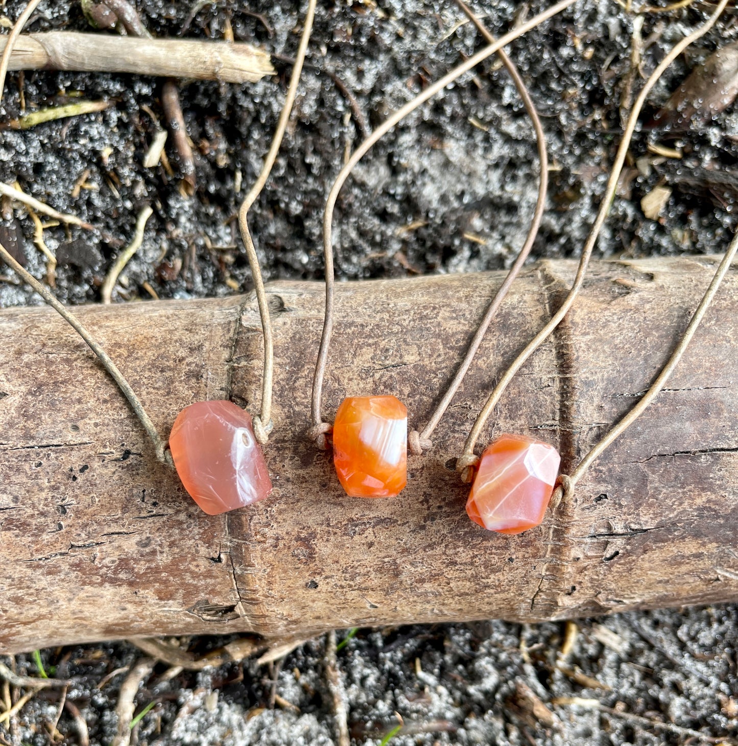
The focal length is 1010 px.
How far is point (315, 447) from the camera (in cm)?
15.9
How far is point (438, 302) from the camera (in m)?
0.167
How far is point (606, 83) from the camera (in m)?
0.207
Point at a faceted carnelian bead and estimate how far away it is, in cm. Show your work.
Pixel: (218, 456)
Edge pixels: (193, 404), (242, 506)
Size in the image = √((242 − 193)² + (506 − 404)²) = 113 px
True size ≈ 1.7 cm
Depth = focal length × true size ÷ size in the image = 1010 × 1.7 ÷ 113 = 15.2 cm
